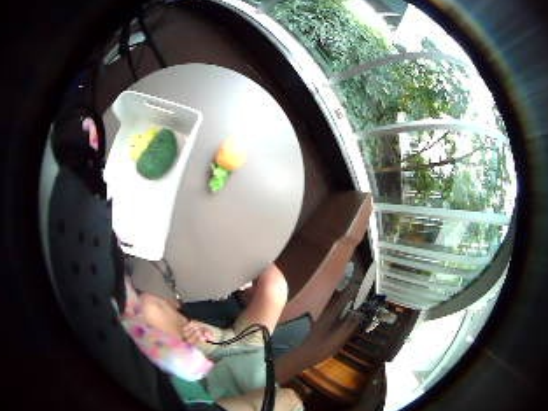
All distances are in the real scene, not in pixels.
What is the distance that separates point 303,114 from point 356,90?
62.7 centimetres

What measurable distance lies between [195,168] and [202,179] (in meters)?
0.041

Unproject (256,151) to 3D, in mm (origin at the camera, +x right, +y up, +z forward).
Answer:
(-69, 208, 481)

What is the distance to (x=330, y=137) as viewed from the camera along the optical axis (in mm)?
1146

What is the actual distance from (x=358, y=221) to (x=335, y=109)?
115.1 centimetres

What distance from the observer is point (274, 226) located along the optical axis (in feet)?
1.841

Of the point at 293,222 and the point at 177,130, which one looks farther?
the point at 293,222

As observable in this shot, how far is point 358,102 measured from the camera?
962 millimetres

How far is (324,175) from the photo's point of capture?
145.9cm

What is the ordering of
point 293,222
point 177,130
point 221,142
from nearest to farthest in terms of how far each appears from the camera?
point 177,130 → point 221,142 → point 293,222

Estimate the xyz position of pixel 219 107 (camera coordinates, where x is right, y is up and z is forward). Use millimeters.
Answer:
(-200, 349, 380)

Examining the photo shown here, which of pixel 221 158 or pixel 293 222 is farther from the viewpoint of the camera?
pixel 293 222

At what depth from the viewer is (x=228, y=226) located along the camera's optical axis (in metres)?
0.455

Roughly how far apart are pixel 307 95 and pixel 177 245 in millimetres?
1411

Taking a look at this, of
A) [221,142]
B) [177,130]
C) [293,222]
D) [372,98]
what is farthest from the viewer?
[372,98]

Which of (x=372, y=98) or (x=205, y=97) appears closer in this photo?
(x=205, y=97)

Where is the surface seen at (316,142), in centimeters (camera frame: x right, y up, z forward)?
(46.5, 69.9, 132.9)

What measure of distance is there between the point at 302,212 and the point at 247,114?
3.401ft

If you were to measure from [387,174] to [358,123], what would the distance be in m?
0.789

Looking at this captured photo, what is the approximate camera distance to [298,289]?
0.807m

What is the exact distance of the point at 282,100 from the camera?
1.079 m

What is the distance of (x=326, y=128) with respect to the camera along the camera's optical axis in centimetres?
109.6

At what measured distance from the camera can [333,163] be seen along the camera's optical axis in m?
1.374
